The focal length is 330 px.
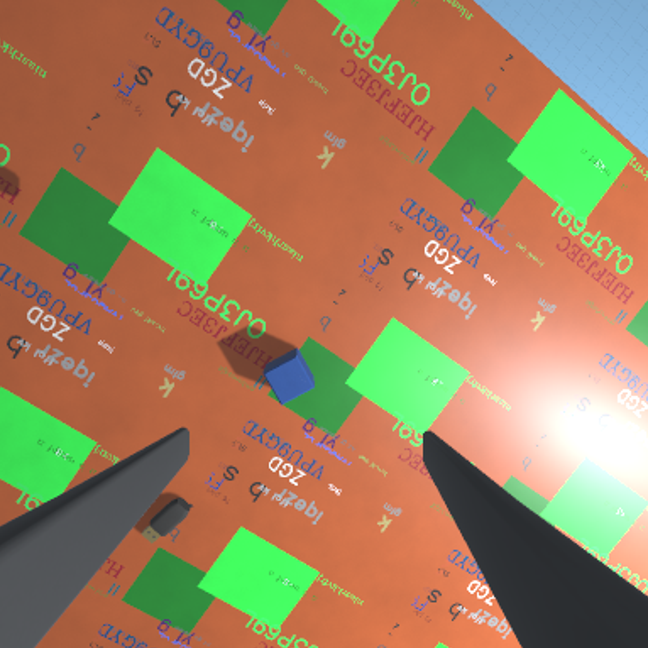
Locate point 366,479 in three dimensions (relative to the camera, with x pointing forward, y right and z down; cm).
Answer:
(28.2, 3.7, 13.0)

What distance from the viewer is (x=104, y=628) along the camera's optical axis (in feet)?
0.95

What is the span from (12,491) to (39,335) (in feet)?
0.42

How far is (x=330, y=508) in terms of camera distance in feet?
0.93

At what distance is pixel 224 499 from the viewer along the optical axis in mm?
278

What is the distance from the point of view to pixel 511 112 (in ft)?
0.80

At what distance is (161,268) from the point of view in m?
0.25

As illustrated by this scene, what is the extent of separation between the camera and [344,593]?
297 millimetres

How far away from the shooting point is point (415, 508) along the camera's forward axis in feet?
0.94

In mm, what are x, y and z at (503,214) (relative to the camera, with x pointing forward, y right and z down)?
(254, 142, -87)

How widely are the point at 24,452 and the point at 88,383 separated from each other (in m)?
0.07

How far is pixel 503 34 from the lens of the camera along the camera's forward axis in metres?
0.23

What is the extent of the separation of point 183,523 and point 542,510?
1.014 ft

